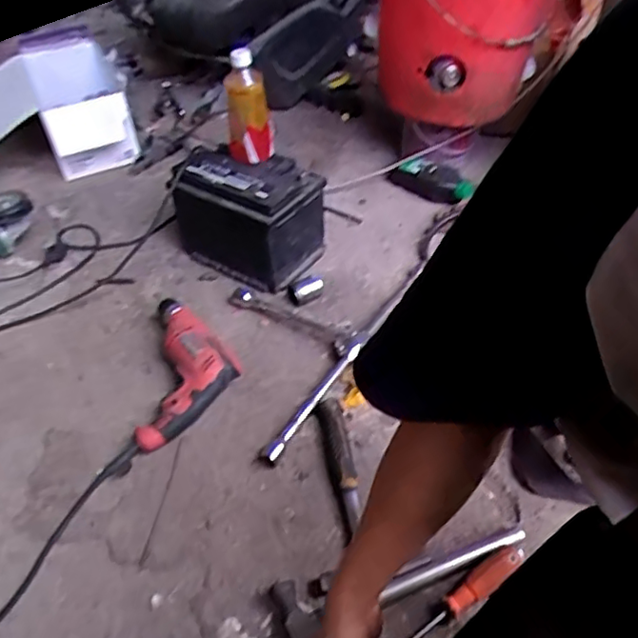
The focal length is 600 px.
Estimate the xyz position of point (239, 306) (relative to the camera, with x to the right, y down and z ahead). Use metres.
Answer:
(-0.142, -0.023, 1.077)

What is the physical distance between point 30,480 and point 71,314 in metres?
0.330

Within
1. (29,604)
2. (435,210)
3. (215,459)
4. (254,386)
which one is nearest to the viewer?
(29,604)

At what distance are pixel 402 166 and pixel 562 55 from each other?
0.414 m

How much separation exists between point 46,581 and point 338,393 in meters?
0.470

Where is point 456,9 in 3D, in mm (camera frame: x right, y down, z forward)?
(224, -505, 983)

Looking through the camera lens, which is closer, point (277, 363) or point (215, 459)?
point (215, 459)

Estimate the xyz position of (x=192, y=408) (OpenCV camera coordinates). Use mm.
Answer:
(-186, 133, 891)

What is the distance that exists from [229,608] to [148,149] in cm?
97.8

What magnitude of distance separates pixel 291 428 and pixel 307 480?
0.078 m

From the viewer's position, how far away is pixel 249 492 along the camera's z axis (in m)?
0.830

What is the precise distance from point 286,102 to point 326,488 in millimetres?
1000

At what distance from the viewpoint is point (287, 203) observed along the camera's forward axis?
3.350 feet

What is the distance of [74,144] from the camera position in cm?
125.3

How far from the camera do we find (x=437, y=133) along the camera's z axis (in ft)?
4.451

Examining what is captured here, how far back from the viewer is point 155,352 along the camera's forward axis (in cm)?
103.4

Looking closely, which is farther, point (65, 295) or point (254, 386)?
point (65, 295)

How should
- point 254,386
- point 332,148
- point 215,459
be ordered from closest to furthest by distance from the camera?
point 215,459 < point 254,386 < point 332,148

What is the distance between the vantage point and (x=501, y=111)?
116.5 centimetres

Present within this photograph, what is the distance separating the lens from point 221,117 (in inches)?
59.92

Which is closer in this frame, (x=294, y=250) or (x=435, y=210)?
(x=294, y=250)

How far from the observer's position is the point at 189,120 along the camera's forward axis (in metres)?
1.485

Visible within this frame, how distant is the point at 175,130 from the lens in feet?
4.783
